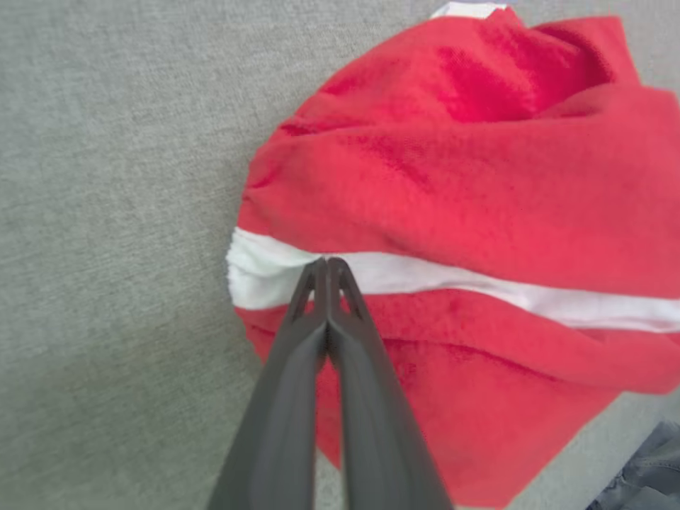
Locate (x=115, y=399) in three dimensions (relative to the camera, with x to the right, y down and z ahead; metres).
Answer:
(-0.074, 0.048, 0.112)

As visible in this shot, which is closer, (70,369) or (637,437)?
(70,369)

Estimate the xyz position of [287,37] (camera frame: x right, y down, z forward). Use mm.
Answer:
(-22, -93, 144)

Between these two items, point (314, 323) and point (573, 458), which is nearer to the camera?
point (314, 323)

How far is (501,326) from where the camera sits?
10.5cm

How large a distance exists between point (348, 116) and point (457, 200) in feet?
0.137

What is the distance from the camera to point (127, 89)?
0.395 feet

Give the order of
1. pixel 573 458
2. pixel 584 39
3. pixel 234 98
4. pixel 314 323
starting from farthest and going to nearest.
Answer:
pixel 573 458, pixel 234 98, pixel 584 39, pixel 314 323

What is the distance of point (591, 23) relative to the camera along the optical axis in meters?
0.107

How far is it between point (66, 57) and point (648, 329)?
22.1 cm

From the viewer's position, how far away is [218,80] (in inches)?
5.19

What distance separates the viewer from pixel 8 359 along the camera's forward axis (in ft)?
0.337

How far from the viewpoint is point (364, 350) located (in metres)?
0.073

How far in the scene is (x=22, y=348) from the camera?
0.341 ft

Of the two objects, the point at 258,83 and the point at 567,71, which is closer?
the point at 567,71

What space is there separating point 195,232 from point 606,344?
142 millimetres

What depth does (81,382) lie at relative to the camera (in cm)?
10.9

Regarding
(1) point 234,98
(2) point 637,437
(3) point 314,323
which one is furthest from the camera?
(2) point 637,437

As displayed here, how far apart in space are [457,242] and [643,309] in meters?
0.070

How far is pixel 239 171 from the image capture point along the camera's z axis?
13.1 centimetres

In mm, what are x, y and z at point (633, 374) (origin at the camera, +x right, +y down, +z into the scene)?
(97, 40, 113)

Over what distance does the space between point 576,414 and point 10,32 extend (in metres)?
0.237
